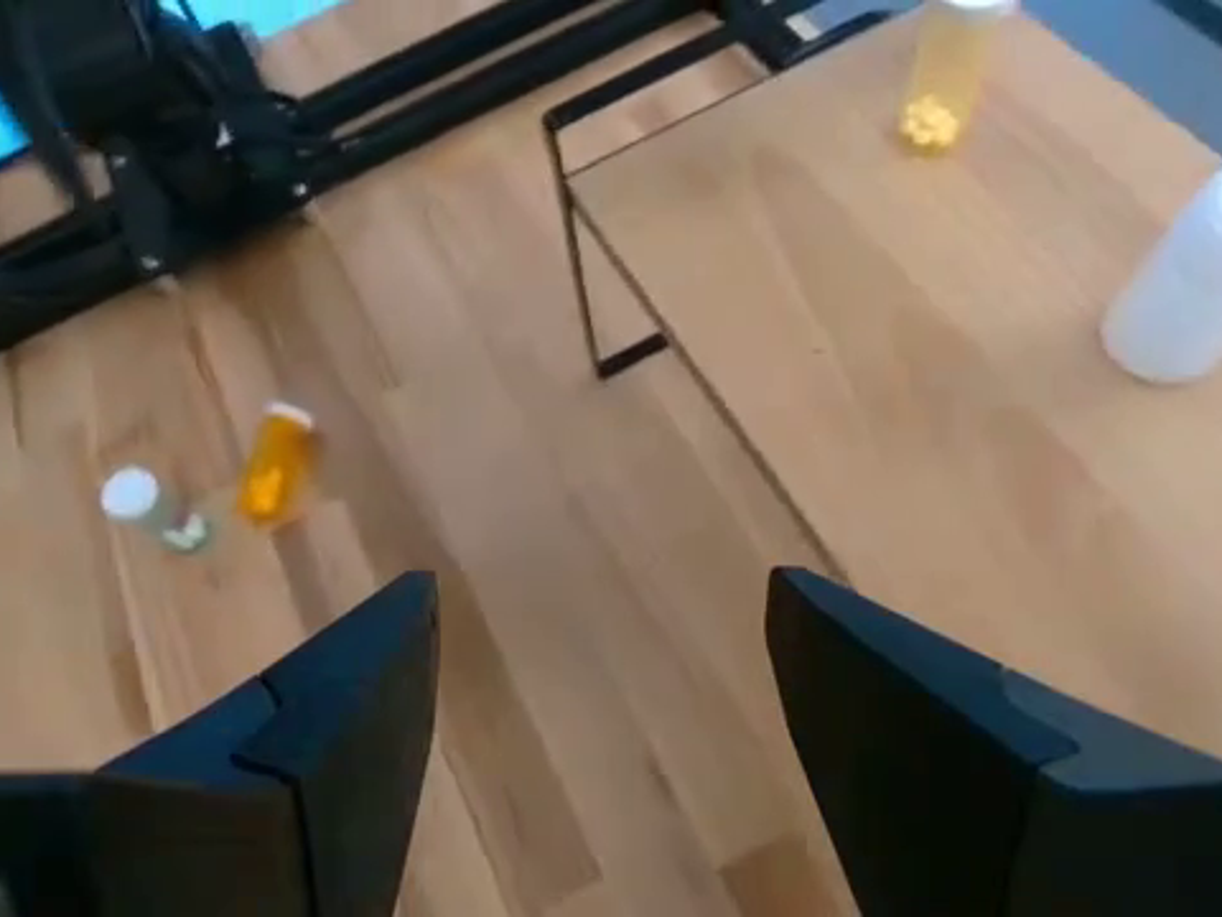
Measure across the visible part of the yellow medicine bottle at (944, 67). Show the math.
Real size ~ 2.4 cm
Opposite edges: (914, 54), (979, 82)
Size in pixels = sqrt((979 - 914)**2 + (82 - 54)**2) = 71 px
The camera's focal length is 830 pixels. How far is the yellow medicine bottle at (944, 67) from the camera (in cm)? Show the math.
Depth = focal length * real size / size in pixels = 830 * 2.4 / 71 = 28.1 cm
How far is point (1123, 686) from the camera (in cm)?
21.9
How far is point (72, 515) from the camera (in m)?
0.476
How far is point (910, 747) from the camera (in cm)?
7.3
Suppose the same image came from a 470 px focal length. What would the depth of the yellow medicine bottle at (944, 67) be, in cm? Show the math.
Depth = focal length * real size / size in pixels = 470 * 2.4 / 71 = 15.9 cm
